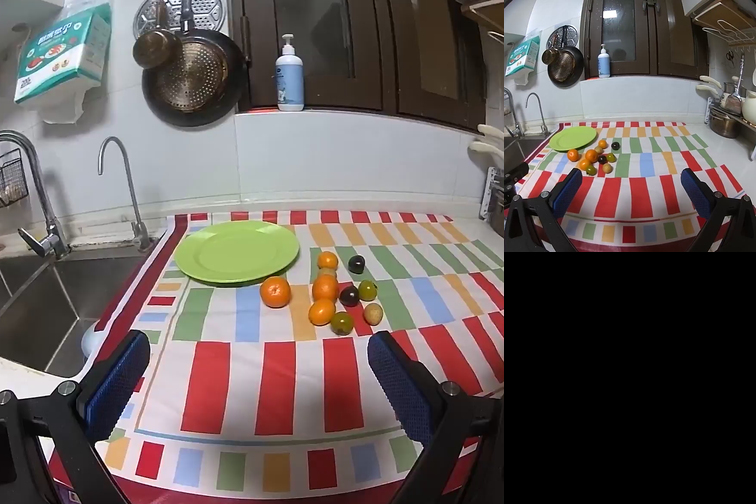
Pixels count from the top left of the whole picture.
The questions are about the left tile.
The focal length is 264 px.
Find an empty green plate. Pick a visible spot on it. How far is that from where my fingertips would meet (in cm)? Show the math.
Where the fingertips would meet: pixel (258, 326), depth ≈ 13.1 cm
Empty green plate: pixel (237, 250), depth ≈ 47.4 cm
Forward = object depth − fingertip depth = 47.4 − 13.1 = 34.3 cm
Right of the fingertips ≈ -3.8 cm
Down from the fingertips ≈ -4.6 cm
Total distance = √(forward² + right² + down²) = √(34.3² + (-3.8)² + (-4.6)²) = 34.8 cm
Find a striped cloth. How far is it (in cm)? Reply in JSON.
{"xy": [274, 378], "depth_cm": 24.9}
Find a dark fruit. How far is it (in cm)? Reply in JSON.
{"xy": [356, 263], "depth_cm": 39.1}
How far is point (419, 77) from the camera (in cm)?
48.0
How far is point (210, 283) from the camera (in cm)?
40.1
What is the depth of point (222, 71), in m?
0.416
